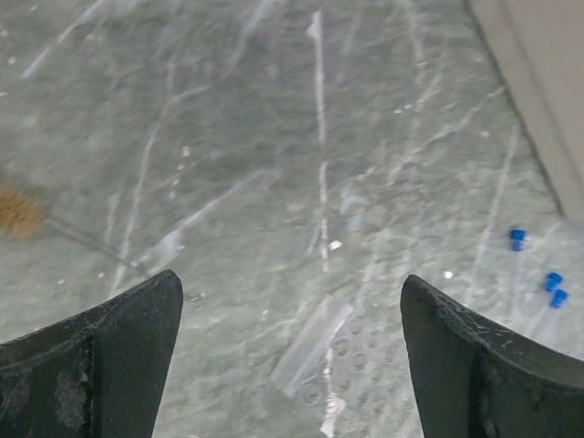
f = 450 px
For this image, determine the depth of the point at (153, 220).
About 29.4 centimetres
Estimate the camera's range to the point at (312, 66).
About 33.4 centimetres
Check: the point at (186, 251) nearer than 10 centimetres to camera? Reply YES or NO.
NO
How far off is the point at (494, 71) from whoever took this picture?
About 39.7 centimetres
What's the length of the vector from the point at (153, 220) to the point at (494, 71)?
About 32.2 centimetres
